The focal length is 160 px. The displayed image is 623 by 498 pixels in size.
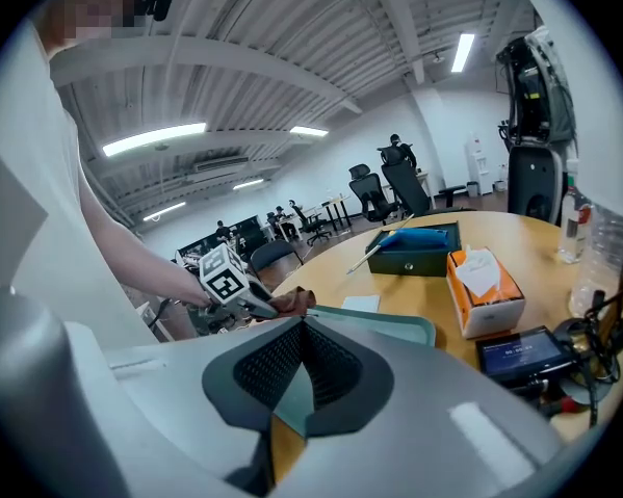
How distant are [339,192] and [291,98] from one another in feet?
8.88

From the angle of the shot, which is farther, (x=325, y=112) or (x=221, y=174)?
(x=221, y=174)

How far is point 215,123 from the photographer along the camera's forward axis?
6.181 feet

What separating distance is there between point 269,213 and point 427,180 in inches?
176.23

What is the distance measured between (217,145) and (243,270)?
3.10 meters

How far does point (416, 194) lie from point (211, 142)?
3.06 m

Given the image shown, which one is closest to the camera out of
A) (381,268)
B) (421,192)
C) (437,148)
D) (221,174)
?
(381,268)

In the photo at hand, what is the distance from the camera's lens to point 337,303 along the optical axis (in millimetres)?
406

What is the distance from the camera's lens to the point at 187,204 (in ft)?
12.44

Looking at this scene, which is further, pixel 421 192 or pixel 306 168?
pixel 306 168

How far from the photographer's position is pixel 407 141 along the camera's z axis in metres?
2.97

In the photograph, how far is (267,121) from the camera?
2.61 metres

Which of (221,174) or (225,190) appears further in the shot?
(225,190)

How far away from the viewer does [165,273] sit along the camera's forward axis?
229 mm

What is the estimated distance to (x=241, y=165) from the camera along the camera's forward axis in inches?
146.72

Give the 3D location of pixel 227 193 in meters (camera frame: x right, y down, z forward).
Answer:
(-2.746, -1.786, 4.537)

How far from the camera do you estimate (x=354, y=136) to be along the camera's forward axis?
3536 mm

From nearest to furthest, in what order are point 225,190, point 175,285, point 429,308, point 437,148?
point 175,285
point 429,308
point 437,148
point 225,190

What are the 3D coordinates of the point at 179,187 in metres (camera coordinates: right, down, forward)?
(-3.140, -1.434, 2.871)

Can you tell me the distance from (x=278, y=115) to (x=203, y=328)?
3.85 metres

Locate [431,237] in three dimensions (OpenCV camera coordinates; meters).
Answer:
(0.281, -0.024, 0.319)

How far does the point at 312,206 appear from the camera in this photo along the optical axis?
4.85 m

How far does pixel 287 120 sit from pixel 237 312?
4038 mm
